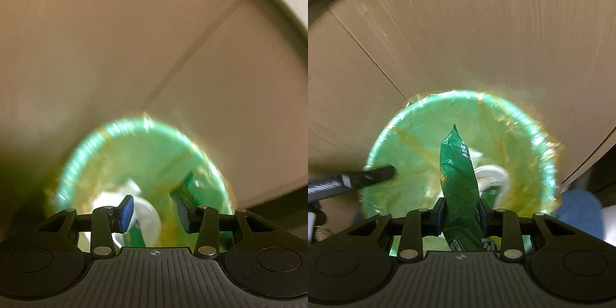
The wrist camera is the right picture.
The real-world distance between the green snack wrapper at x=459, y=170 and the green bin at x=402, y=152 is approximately 0.239m.
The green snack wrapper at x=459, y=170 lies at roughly 0.128m from the camera.
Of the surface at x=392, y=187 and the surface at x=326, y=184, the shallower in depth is the surface at x=326, y=184.
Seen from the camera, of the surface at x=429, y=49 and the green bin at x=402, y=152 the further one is the green bin at x=402, y=152.
